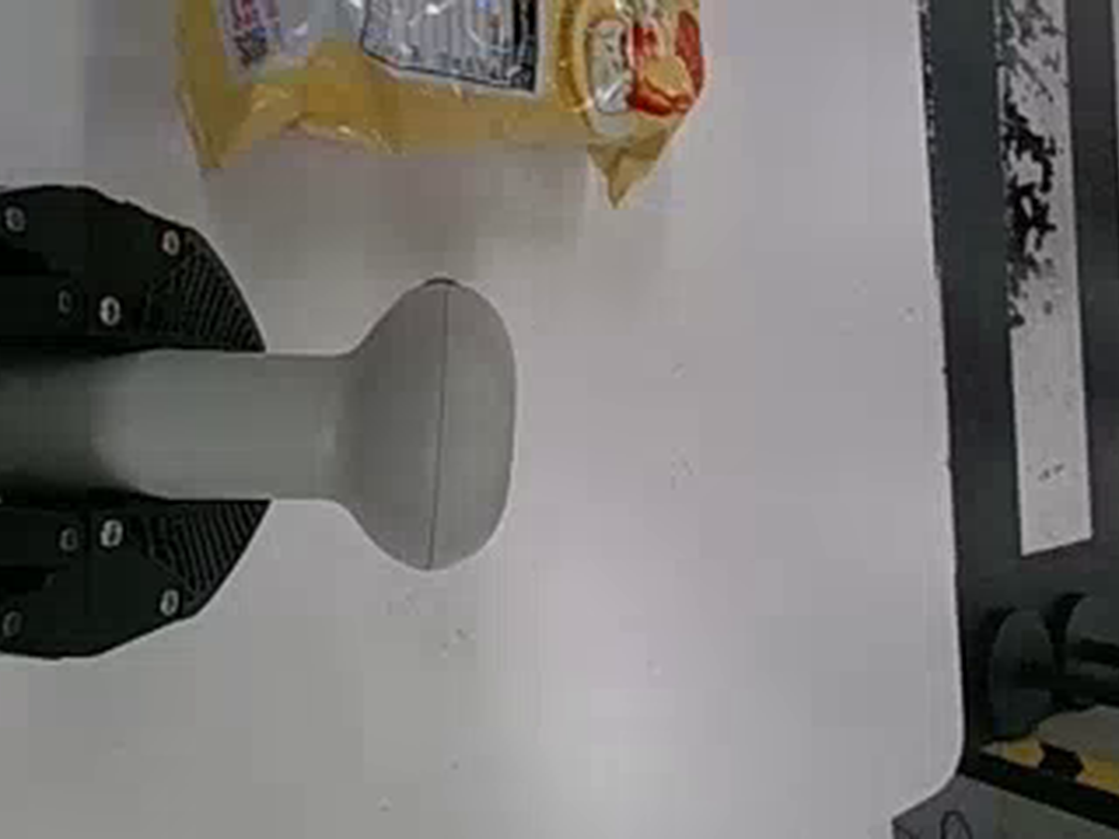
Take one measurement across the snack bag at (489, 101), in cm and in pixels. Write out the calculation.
True size ≈ 18.4 cm
Edges: (183, 101), (694, 101)
Apparent size = 694 - 183 = 511 px
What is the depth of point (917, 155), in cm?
51.1
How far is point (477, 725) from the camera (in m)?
0.329
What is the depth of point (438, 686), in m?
0.320
